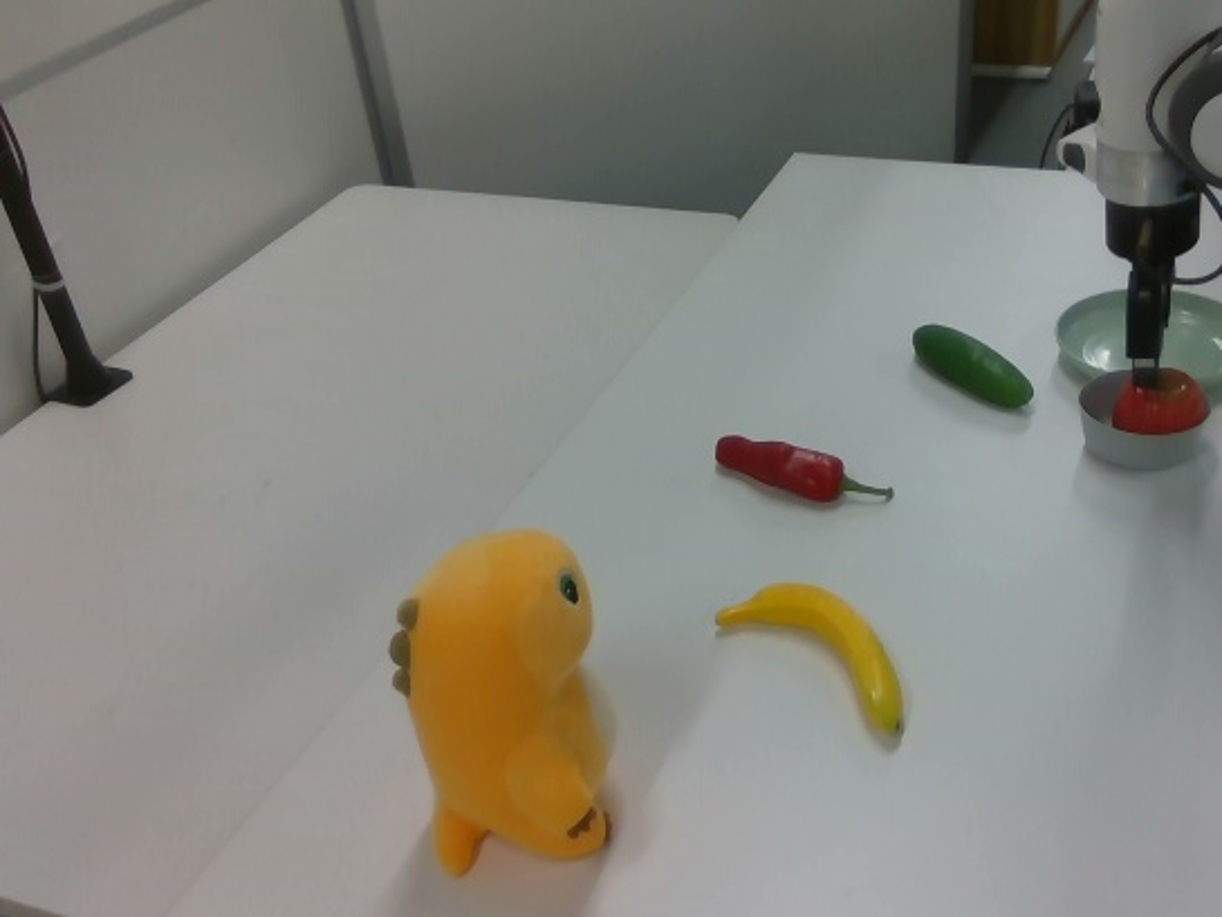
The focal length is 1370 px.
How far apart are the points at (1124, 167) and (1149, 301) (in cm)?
11.2
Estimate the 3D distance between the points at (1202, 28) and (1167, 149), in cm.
9.3
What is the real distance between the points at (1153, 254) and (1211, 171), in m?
0.17
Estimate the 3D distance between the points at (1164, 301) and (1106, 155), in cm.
14.2
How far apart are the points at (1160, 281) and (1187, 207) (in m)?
0.07
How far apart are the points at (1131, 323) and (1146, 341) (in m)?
0.03
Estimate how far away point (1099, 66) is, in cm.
104.2
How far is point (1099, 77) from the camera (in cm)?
104.7
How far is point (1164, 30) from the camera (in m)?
0.99
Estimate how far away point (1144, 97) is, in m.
1.03
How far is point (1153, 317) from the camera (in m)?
1.12
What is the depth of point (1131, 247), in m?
1.12
